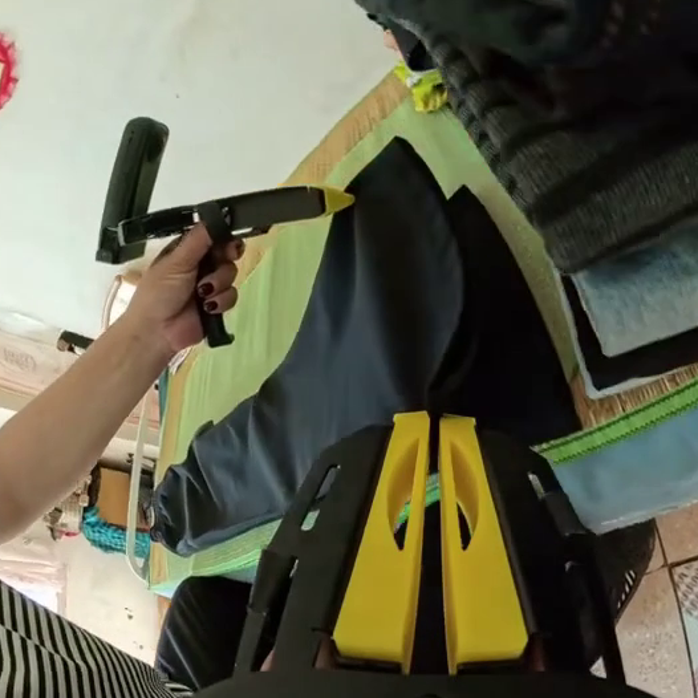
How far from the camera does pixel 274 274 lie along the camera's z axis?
581 mm

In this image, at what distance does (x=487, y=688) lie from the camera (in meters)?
0.036

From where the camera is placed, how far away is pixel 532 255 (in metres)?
0.224

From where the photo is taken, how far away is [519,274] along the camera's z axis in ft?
0.732

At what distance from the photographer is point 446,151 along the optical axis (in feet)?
1.142

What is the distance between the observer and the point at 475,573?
6.2cm

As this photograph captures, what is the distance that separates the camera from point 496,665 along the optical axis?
4.5 centimetres

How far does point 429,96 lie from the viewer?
0.415 meters

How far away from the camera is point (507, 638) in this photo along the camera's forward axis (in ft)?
0.156
